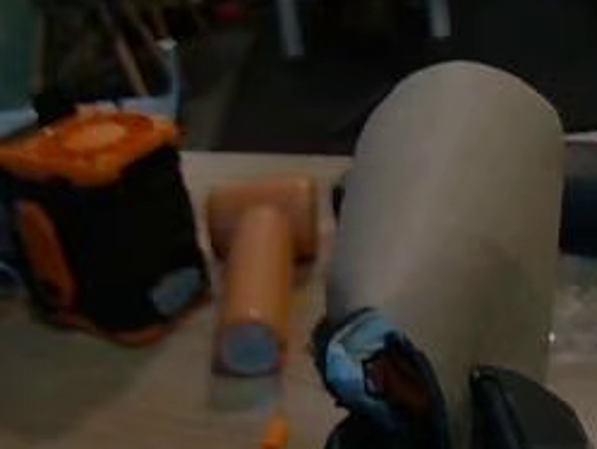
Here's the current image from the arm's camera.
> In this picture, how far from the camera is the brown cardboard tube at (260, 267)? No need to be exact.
~0.42 metres
